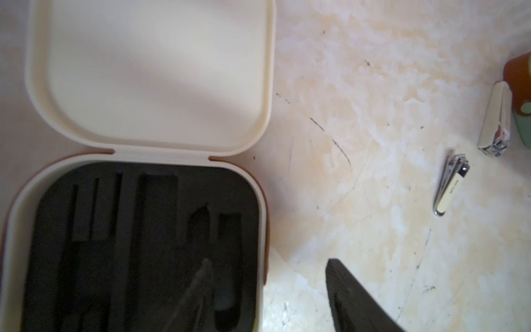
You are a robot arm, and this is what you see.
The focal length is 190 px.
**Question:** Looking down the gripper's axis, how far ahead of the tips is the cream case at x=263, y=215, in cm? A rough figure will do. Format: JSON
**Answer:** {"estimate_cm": 2}

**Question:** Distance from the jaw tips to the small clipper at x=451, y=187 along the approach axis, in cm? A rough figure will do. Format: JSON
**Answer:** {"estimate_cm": 8}

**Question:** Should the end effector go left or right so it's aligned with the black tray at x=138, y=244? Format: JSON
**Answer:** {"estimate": "left"}

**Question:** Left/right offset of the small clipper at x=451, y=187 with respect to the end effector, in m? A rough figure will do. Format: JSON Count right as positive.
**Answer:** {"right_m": 0.16}

